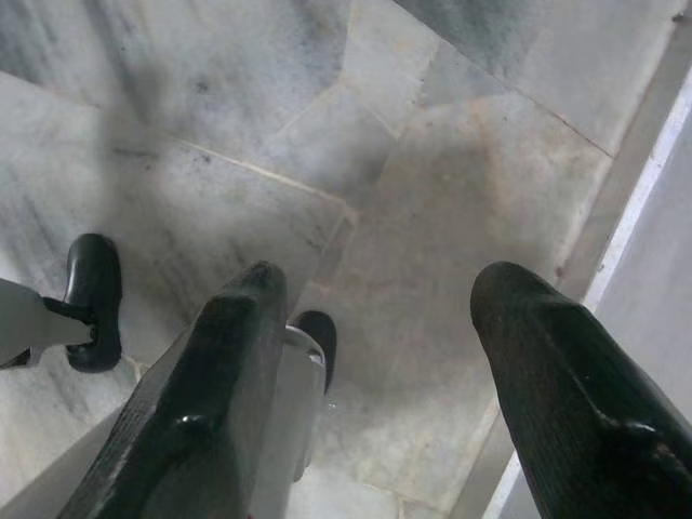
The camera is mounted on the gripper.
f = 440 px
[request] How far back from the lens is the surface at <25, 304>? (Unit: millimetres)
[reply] 458 millimetres
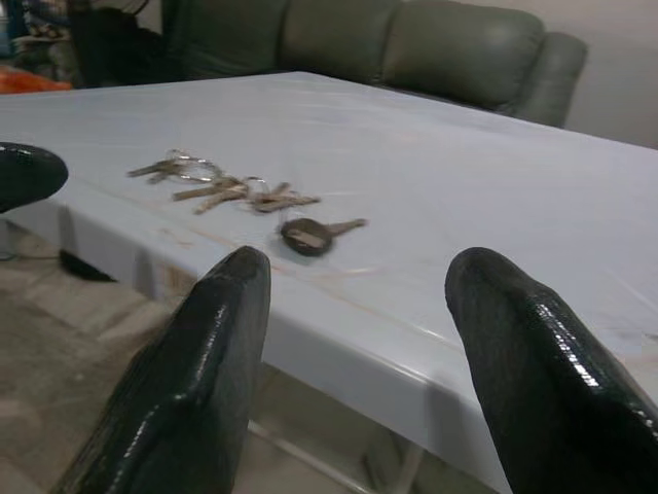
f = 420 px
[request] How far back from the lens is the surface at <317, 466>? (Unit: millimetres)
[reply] 888 millimetres
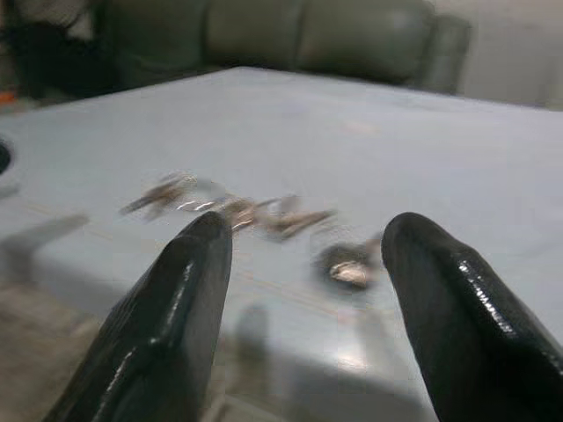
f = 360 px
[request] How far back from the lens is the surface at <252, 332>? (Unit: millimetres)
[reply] 173 millimetres
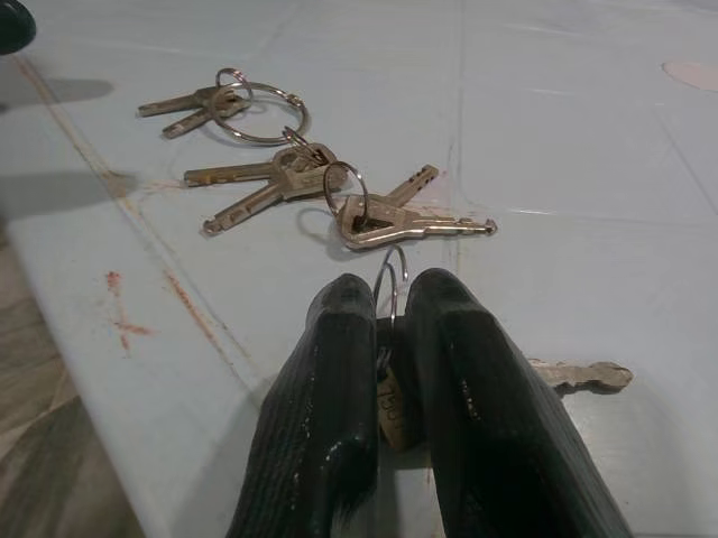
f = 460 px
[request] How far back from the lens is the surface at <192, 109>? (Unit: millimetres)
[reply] 193 millimetres
